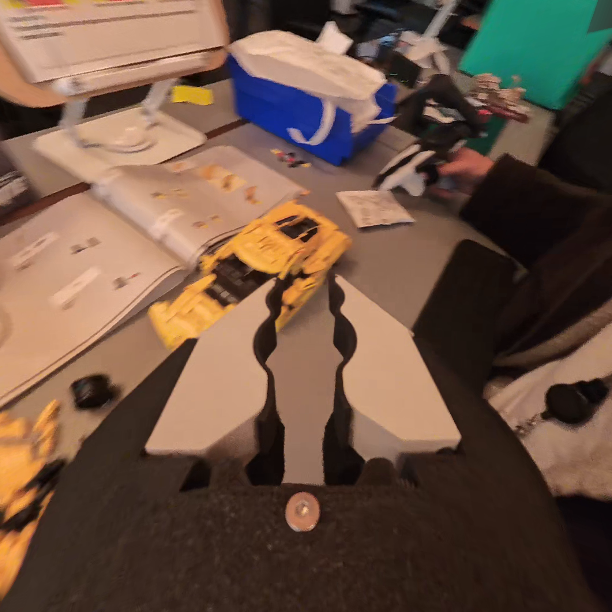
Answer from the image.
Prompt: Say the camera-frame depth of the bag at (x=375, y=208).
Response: In camera coordinates, the bag at (x=375, y=208) has a depth of 51.8 cm.

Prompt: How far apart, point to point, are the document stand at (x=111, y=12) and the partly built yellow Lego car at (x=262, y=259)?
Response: The document stand at (x=111, y=12) and the partly built yellow Lego car at (x=262, y=259) sit about 35.2 cm from each other.

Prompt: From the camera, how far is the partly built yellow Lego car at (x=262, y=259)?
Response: The distance from the camera to the partly built yellow Lego car at (x=262, y=259) is 32.7 cm.

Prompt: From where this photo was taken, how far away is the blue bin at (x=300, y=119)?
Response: The z-distance from the camera to the blue bin at (x=300, y=119) is 56.2 cm.

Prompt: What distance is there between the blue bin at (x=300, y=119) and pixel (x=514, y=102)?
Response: The distance separating the blue bin at (x=300, y=119) and pixel (x=514, y=102) is roughly 91.3 cm.

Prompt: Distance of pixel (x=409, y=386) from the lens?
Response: The camera is separated from pixel (x=409, y=386) by 7.7 cm.

